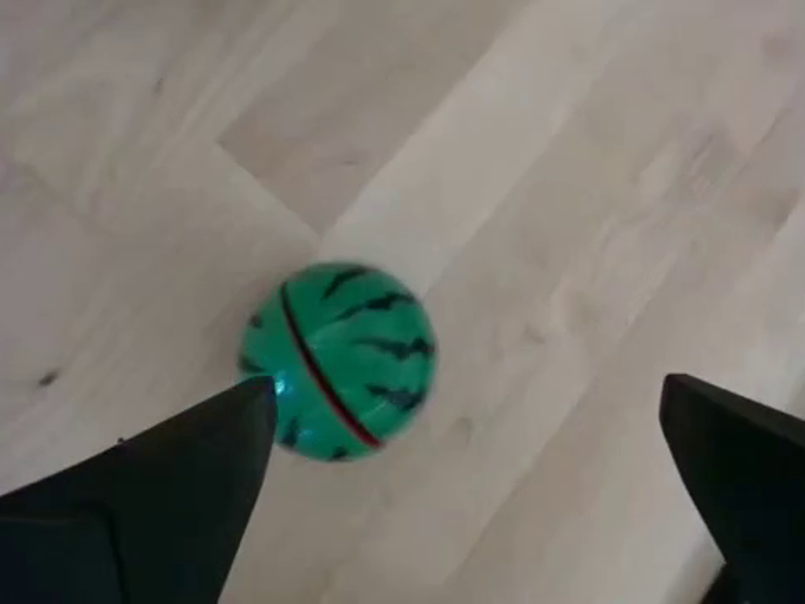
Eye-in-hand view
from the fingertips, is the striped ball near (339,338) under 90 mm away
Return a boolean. true
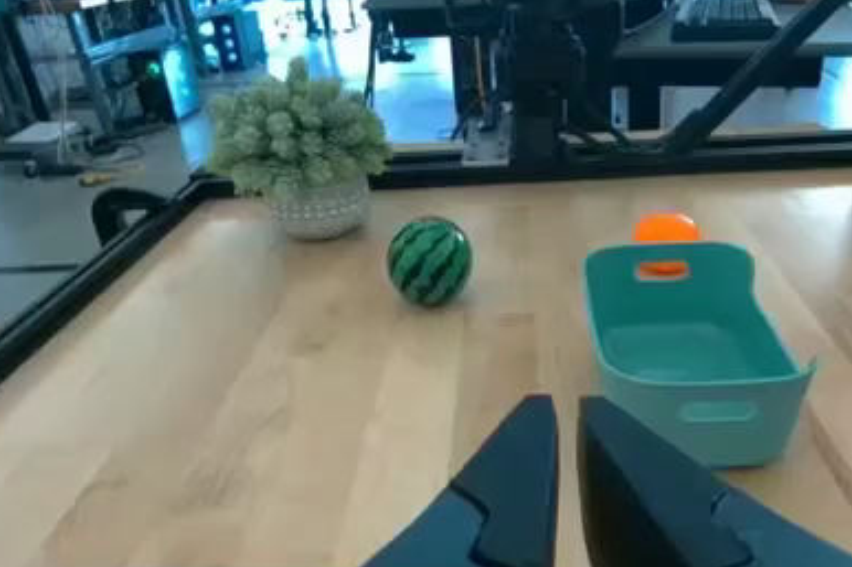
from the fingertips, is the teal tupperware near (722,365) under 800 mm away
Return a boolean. true
